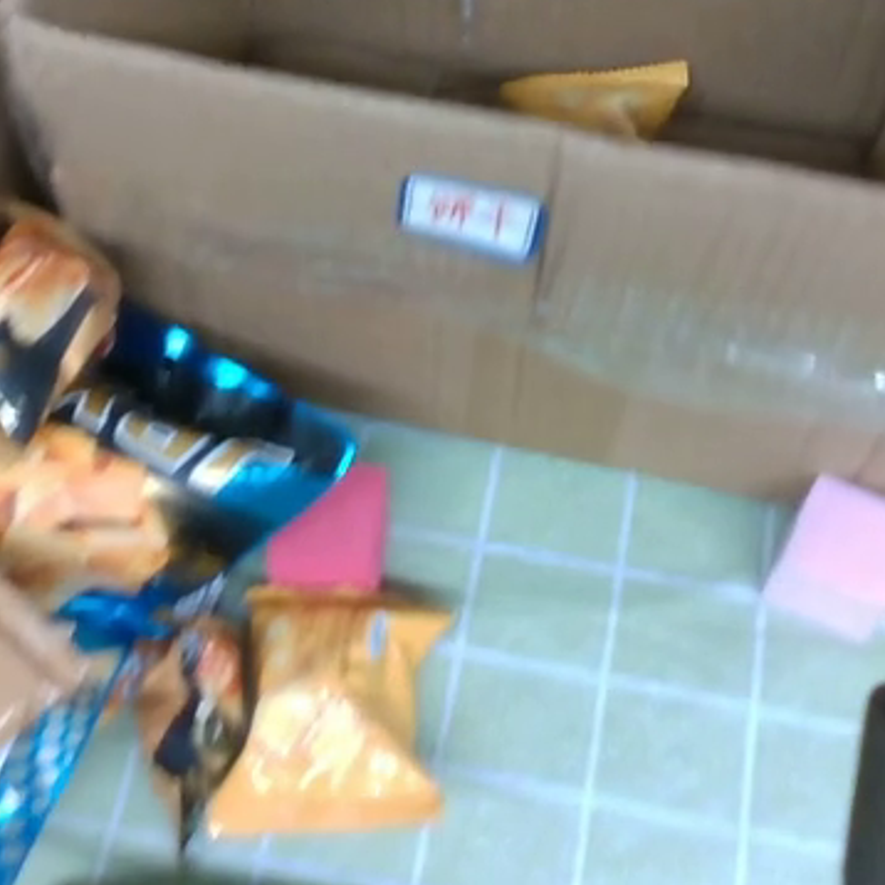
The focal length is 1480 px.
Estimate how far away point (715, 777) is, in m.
0.488
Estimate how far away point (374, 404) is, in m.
0.536
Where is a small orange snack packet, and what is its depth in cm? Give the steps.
Location: (599, 95)
Opposite edges: (524, 113), (681, 98)
Size in pixels = √((681 - 524)² + (113 - 98)²) = 158 px
Actual size ≈ 6.1 cm
Distance = focal length · actual size / size in pixels = 1480 · 6.1 / 158 = 57.1 cm
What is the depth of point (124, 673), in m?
0.480
